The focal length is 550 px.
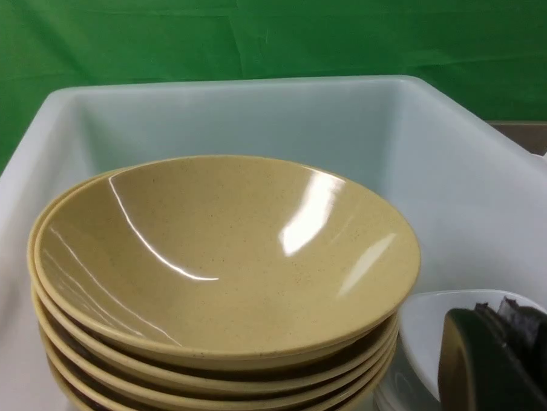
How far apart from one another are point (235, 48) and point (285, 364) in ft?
1.38

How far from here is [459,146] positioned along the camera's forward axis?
1.603 ft

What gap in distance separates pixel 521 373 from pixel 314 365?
0.592ft

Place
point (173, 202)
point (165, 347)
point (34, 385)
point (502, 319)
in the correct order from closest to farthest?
1. point (502, 319)
2. point (165, 347)
3. point (34, 385)
4. point (173, 202)

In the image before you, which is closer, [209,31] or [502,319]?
[502,319]

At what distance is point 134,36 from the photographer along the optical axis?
1.893 feet

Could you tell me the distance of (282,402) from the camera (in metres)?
0.25

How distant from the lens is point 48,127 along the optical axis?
46.2 centimetres

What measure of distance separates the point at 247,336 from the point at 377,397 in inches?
3.56

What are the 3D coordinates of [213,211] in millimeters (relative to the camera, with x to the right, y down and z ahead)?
(-45, 4, 413)

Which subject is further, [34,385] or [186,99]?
[186,99]

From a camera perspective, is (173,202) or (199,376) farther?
(173,202)

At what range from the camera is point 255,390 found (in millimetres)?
247

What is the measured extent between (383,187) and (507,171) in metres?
0.21

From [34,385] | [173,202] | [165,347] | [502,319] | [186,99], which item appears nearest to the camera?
[502,319]

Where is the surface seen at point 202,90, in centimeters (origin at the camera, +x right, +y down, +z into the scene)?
(-7.2, -11.7, 55.6)

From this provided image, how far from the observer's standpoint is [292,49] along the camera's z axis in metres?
0.60

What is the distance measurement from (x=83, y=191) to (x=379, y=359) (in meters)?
0.21

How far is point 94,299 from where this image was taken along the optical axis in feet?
1.04

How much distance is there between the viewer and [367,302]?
31.9 centimetres

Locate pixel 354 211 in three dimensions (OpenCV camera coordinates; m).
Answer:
(0.057, 0.004, 0.383)

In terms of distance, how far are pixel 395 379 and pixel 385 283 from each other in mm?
64

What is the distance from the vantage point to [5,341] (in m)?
0.29
